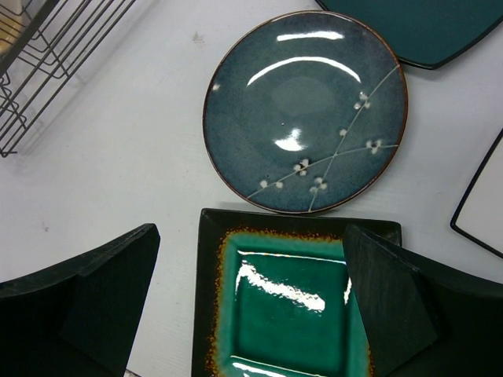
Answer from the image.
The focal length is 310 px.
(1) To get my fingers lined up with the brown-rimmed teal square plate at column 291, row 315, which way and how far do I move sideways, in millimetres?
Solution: Looks like 44 millimetres right.
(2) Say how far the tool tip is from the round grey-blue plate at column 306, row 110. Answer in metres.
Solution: 0.217 metres from the fingertips.
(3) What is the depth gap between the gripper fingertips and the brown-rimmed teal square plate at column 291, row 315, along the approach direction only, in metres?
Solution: Something like 0.028 metres.
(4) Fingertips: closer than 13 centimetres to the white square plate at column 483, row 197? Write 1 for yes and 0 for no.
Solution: 0
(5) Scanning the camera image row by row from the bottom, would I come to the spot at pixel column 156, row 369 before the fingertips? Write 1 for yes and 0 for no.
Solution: 1.
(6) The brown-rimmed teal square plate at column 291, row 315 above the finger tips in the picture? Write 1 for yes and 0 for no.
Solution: 0.
